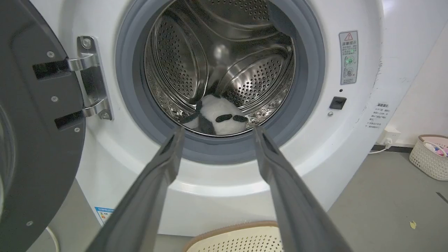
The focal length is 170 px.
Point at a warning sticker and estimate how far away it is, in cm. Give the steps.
Position in the image: (348, 57)
Endpoints: (348, 31), (350, 83)
Apparent size = sqrt((350 - 348)**2 + (83 - 31)**2) = 52 px
True size ~ 8.2 cm
Distance = focal length * true size / apparent size = 170 * 8.2 / 52 = 26.8 cm
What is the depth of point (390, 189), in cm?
75.0
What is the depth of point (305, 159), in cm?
35.4
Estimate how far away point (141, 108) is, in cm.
30.8
